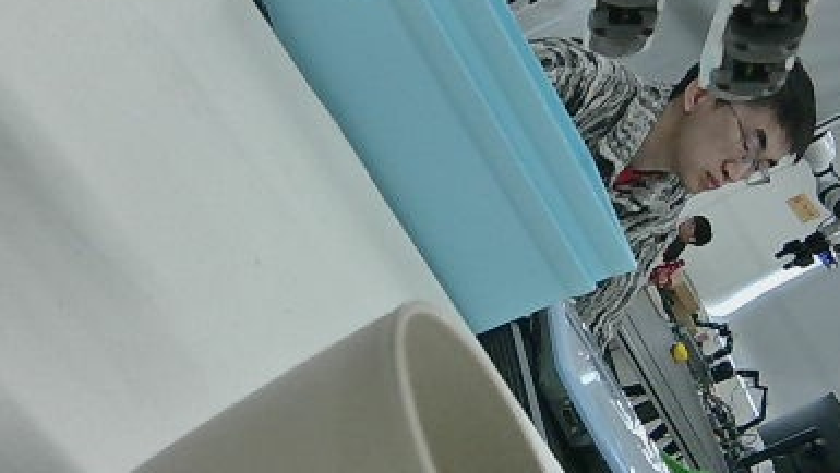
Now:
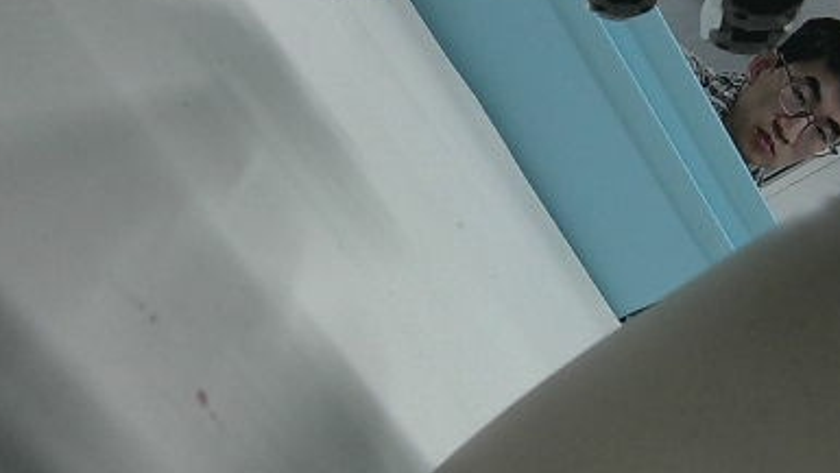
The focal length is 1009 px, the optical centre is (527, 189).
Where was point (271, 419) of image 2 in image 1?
out of view
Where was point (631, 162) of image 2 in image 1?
[485, 186]
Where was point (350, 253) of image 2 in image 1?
[74, 305]
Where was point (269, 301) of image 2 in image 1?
out of view
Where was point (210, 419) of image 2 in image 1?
out of view
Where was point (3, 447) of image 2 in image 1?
out of view
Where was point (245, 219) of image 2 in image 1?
out of view
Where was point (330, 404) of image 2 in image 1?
out of view
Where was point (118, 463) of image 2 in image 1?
out of view
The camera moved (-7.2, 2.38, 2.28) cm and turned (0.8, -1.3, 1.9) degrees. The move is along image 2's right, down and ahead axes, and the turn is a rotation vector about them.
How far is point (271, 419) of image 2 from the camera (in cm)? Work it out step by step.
Same point in image 1: out of view, so can't triangulate
Estimated depth ≈ 17.7 cm
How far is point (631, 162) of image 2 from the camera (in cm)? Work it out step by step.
Same point in image 1: (485, 186)
Lens distortion: small
Without the rotation = (485, 186) rotated by (-0.8, 1.3, -1.9) degrees = (508, 201)
Shift in x = 508 - 631 = -123 px
Pixels from centre = 508 - 527 = -19 px
Depth = (focal length × move right - pixels from centre × move ahead) / shift = (1009 × (-7.2) - (-19) × 2.28) / (-123) = (-7264.8 - (-43.32)) / (-123) = -7221.48 / (-123) = 58.7 cm
